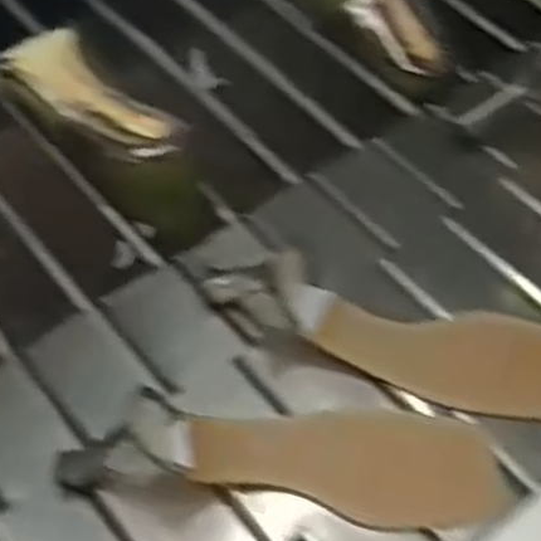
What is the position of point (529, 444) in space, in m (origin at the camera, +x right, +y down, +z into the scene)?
(0.168, 0.113, 0.634)

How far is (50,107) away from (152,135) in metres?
0.089

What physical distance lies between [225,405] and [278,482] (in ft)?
0.228

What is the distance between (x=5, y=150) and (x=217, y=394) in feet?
1.548

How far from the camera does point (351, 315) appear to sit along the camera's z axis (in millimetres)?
662

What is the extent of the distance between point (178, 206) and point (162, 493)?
24.5cm

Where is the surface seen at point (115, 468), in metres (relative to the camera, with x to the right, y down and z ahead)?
(-0.092, 0.117, 0.580)

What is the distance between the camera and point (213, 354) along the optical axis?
65.7 cm

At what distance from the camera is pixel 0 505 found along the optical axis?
1.941ft

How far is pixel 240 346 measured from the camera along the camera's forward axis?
659 millimetres

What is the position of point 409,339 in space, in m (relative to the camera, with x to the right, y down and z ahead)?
(0.095, 0.047, 0.664)

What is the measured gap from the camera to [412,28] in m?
0.798

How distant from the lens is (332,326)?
2.147 feet

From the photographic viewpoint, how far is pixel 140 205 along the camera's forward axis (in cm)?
75.0

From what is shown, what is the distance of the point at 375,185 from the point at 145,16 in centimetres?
40.9

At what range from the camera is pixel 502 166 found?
0.754m

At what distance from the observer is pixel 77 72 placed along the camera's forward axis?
730 millimetres

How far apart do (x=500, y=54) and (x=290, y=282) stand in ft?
1.154
